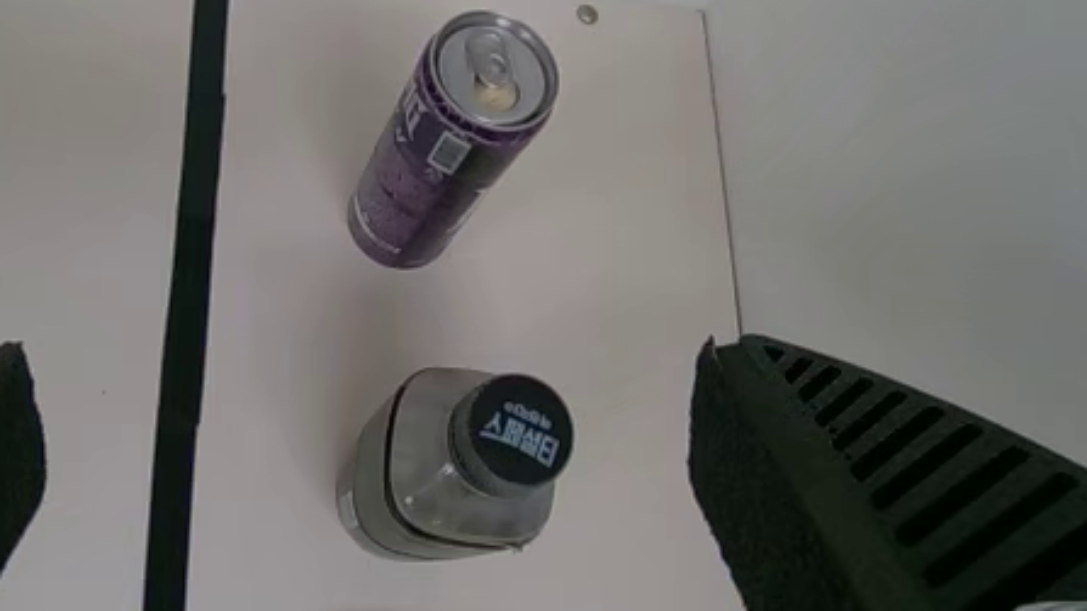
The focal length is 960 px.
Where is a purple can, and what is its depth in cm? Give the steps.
Position in the image: (477, 98)
Edge pixels: (400, 102), (495, 178)
Size in the image = sqrt((495 - 400)**2 + (178 - 102)**2) = 122 px
Real size ~ 5.1 cm
Distance = focal length * real size / size in the image = 960 * 5.1 / 122 = 40.1 cm
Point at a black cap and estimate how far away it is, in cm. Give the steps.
Position in the image: (511, 429)
Edge pixels: (453, 434), (572, 434)
Size in the image = 572 - 453 = 119 px
Real size ~ 4.1 cm
Distance = focal length * real size / size in the image = 960 * 4.1 / 119 = 33.1 cm
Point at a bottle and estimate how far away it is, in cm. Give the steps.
Position in the image: (451, 471)
Edge pixels: (455, 368), (455, 556)
Size in the image = 556 - 368 = 188 px
Real size ~ 7.0 cm
Distance = focal length * real size / size in the image = 960 * 7.0 / 188 = 35.7 cm
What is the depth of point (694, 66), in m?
0.61
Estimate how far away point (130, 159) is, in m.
0.48
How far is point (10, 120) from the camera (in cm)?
47.2
